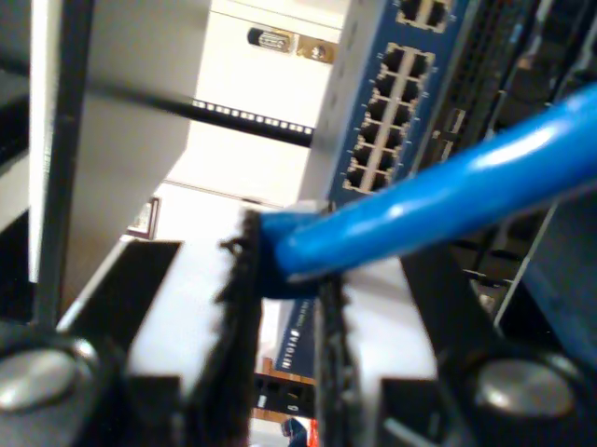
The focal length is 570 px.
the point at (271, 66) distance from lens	231 centimetres
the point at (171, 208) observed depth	256 centimetres
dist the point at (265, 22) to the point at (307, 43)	18 centimetres
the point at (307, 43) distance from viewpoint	227 centimetres
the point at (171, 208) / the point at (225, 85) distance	61 centimetres
